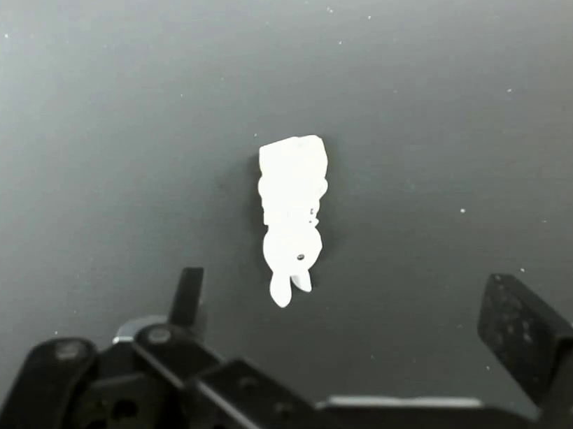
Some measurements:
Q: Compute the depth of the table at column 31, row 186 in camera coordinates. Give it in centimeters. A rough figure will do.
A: Its depth is about 29 centimeters.
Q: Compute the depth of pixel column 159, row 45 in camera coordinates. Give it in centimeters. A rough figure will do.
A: Its depth is about 28 centimeters.
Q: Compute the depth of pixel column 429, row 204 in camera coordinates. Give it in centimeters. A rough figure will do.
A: Its depth is about 33 centimeters.
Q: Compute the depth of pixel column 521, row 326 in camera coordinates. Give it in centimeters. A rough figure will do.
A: Its depth is about 14 centimeters.
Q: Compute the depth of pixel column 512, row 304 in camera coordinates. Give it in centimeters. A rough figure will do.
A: Its depth is about 15 centimeters.
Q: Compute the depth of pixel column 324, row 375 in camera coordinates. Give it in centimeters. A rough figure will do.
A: Its depth is about 35 centimeters.
